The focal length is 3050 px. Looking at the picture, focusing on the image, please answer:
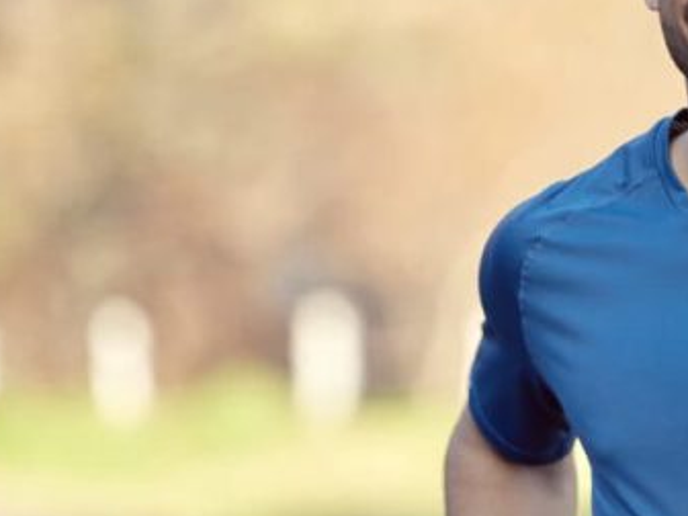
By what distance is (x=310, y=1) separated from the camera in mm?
30505

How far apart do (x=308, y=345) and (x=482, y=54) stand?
209 inches

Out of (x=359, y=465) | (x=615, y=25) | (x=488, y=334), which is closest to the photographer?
(x=488, y=334)

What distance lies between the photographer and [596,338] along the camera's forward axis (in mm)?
3217

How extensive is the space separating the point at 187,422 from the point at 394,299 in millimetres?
7564

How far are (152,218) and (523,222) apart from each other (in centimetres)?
2670

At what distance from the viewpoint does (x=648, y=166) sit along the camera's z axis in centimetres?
329

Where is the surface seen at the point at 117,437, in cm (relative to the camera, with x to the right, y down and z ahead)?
(-164, 130, 2227)

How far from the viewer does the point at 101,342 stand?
26156 millimetres

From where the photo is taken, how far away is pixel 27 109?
94.9 ft

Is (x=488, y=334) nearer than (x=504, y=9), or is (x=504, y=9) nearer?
(x=488, y=334)

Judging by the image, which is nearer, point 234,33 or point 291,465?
point 291,465

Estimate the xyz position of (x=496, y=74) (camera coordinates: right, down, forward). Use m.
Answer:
(1.42, -1.71, 28.58)

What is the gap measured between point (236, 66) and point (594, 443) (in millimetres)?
27312

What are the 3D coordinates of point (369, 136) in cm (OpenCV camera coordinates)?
(25, -119, 3013)

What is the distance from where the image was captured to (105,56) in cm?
2957

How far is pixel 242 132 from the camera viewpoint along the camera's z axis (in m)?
30.4

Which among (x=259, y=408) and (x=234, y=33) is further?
(x=234, y=33)

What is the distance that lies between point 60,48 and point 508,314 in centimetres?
2619

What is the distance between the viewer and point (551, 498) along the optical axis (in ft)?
12.3

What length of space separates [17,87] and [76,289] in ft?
6.54

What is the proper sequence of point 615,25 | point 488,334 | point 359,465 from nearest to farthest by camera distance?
point 488,334 < point 359,465 < point 615,25

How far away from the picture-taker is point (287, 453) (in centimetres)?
2095
